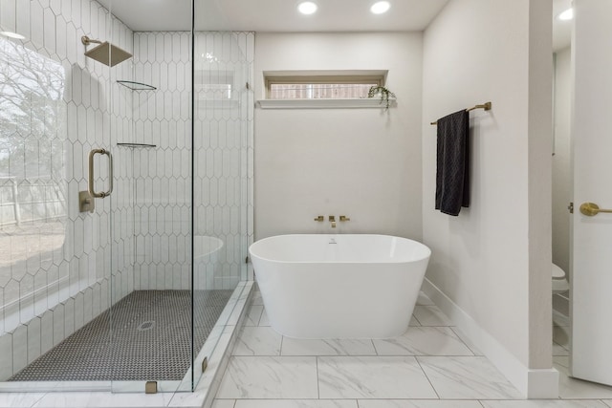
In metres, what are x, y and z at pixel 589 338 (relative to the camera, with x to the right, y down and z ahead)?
(1.52, 0.72, 1.56)

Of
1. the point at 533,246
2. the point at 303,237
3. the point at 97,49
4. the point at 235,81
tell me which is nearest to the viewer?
the point at 533,246

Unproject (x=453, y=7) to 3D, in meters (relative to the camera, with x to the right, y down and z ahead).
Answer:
(1.16, -1.54, 2.28)

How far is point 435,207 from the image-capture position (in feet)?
7.88

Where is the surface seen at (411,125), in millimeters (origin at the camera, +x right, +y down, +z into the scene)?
(1044, -774, 2877)

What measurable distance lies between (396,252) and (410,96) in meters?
1.54

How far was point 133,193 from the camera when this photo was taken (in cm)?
169

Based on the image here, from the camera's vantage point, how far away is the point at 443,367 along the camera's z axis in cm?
175

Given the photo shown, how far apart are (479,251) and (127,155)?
2.30 meters

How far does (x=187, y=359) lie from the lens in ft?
4.83

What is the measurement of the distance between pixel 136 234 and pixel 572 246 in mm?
2450

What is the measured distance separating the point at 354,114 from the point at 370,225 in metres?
1.11

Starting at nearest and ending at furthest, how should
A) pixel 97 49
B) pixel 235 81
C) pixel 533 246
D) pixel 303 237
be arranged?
pixel 533 246 < pixel 97 49 < pixel 235 81 < pixel 303 237

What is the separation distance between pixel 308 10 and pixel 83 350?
296 cm

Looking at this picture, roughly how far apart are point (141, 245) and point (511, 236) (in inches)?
83.1

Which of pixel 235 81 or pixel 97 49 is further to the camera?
pixel 235 81

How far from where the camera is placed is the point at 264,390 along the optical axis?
1565mm

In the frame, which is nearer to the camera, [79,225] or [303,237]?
[79,225]

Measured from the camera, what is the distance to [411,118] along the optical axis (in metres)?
2.87

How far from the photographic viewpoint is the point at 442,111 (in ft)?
8.11

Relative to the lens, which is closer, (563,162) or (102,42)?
(102,42)

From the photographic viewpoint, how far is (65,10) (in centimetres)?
189

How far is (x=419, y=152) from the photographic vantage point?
2896mm
